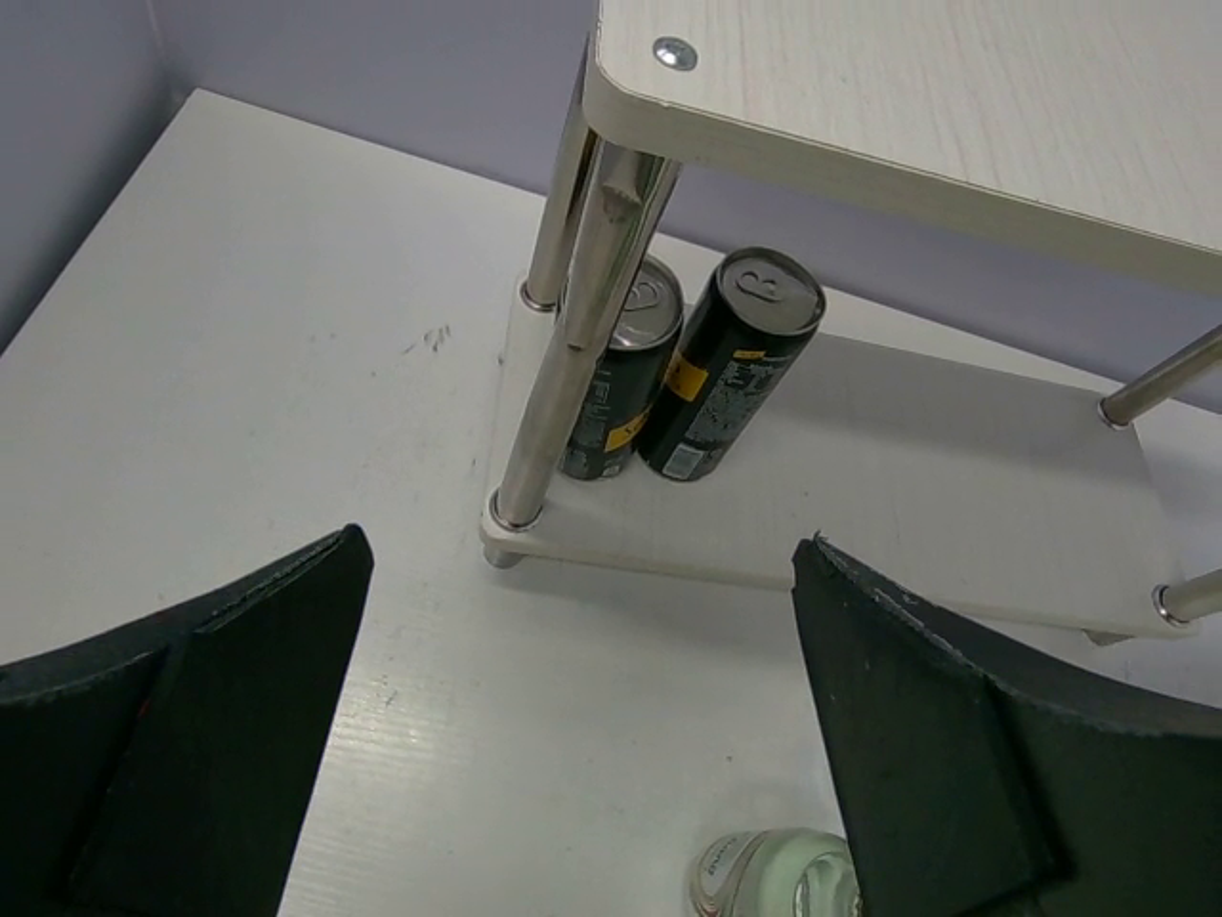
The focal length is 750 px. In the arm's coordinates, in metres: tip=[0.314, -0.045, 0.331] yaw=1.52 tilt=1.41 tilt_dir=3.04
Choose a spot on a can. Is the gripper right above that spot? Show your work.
Can: at (760, 306)
Spot straight below the gripper: (445, 770)
Offset right in the image ≈ 0.105 m
Offset up in the image ≈ 0.178 m
Image right, in the arm's axes = (cos(yaw), sin(yaw)) = (cos(1.52), sin(1.52)) = (0.051, 0.999)
Image up, in the arm's axes = (-sin(yaw), cos(yaw)) = (-0.999, 0.051)
Move = offset right · image right + offset up · image up = 0.105 · (0.051, 0.999) + 0.178 · (-0.999, 0.051) = (-0.172, 0.114) m
New position = tip + move = (0.314, -0.045) + (-0.172, 0.114) = (0.142, 0.069) m
Length of the move = √((-0.172)² + 0.114²) = 0.206 m
Lined up (within 0.02 m)? 0.206 ≥ 0.02, so no
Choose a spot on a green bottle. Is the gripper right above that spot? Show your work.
Green bottle: at (787, 870)
Spot straight below the gripper: (445, 770)
Offset right in the image ≈ 0.143 m
Offset up in the image ≈ -0.050 m
Image right, in the arm's axes = (cos(yaw), sin(yaw)) = (cos(1.52), sin(1.52)) = (0.051, 0.999)
Image up, in the arm's axes = (-sin(yaw), cos(yaw)) = (-0.999, 0.051)
Move = offset right · image right + offset up · image up = 0.143 · (0.051, 0.999) + (-0.050) · (-0.999, 0.051) = (0.057, 0.140) m
New position = tip + move = (0.314, -0.045) + (0.057, 0.140) = (0.371, 0.095) m
Length of the move = √(0.057² + 0.140²) = 0.151 m
Lined up (within 0.02 m)? 0.151 ≥ 0.02, so no
